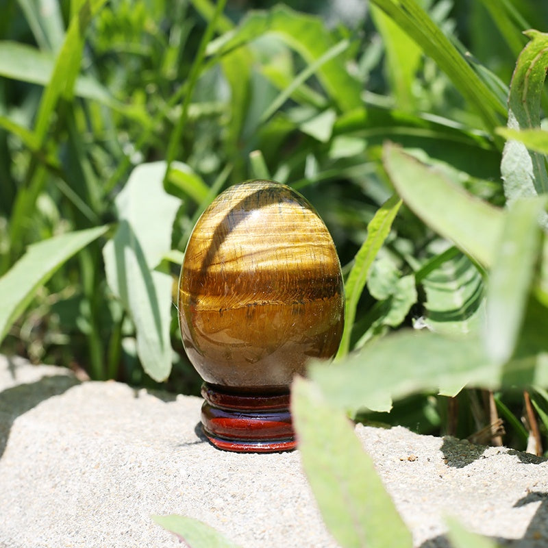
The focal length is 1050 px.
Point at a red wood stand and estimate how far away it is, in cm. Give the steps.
Location: (246, 420)
Opposite edges: (201, 410), (293, 432)
Apparent span = √((293 - 201)² + (432 - 410)²) = 95 px
Real span ≈ 2.1 cm
Depth = focal length × real span / apparent span = 1050 × 2.1 / 95 = 23.2 cm
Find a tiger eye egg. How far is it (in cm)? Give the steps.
Location: (259, 289)
Opposite edges: (251, 388), (267, 182)
Apparent span = √((267 - 251)² + (388 - 182)²) = 207 px
Real span ≈ 4.5 cm
Depth = focal length × real span / apparent span = 1050 × 4.5 / 207 = 22.8 cm
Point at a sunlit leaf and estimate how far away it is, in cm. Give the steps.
Location: (142, 260)
Opposite edges: (140, 166), (153, 377)
Apparent span = √((153 - 140)² + (377 - 166)²) = 211 px
Real span ≈ 5.7 cm
Depth = focal length × real span / apparent span = 1050 × 5.7 / 211 = 28.4 cm
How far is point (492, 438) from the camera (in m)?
0.251
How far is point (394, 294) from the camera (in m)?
0.272
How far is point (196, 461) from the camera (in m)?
0.231
